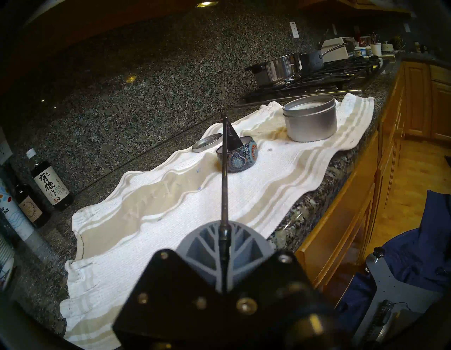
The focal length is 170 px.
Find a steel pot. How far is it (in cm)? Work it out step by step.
Location: (310, 115)
Endpoints: (285, 123), (336, 113)
Span in pixels = sqrt((336 - 285)^2 + (123 - 113)^2) = 52 px
Actual span ≈ 7.5 cm
Depth = focal length * actual span / span in pixels = 170 * 7.5 / 52 = 24.5 cm
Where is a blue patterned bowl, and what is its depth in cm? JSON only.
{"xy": [243, 157], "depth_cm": 23.4}
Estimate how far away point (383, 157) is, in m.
0.483
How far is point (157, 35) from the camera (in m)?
0.561
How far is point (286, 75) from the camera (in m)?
0.636
